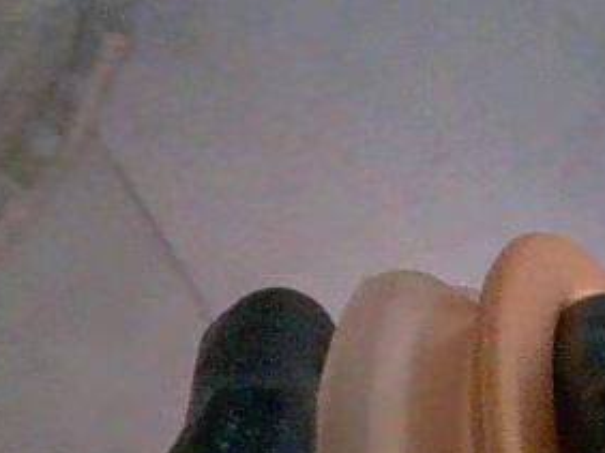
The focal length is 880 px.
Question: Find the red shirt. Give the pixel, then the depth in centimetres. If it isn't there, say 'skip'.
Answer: skip

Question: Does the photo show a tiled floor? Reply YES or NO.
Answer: YES

